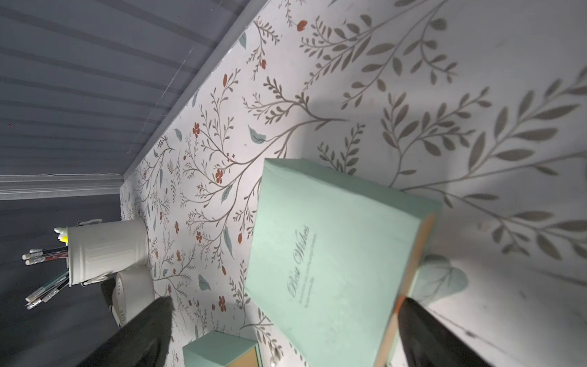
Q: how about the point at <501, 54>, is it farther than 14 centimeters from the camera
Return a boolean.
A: False
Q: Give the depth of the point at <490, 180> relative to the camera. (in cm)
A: 10 centimeters.
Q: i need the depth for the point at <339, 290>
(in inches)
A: 4 inches.
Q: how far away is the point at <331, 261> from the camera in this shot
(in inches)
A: 4 inches.
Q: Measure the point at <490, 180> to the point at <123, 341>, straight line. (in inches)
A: 6 inches.
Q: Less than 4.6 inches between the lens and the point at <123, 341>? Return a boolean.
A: True
